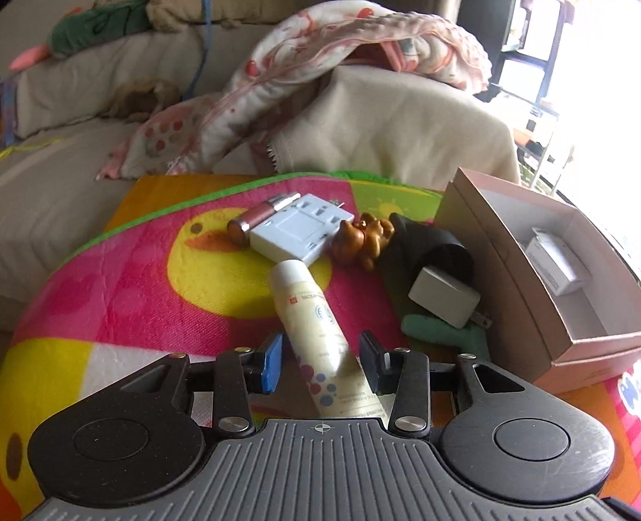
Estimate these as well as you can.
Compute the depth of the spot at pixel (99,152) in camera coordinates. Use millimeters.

Around 472 mm

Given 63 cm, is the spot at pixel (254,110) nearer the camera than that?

Yep

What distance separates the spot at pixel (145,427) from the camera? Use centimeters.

Around 5.2 cm

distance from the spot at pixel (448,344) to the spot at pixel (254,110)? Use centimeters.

Around 32.2 cm

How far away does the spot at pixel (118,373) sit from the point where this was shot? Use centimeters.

Around 12.5 cm

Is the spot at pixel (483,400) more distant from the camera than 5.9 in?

Nope

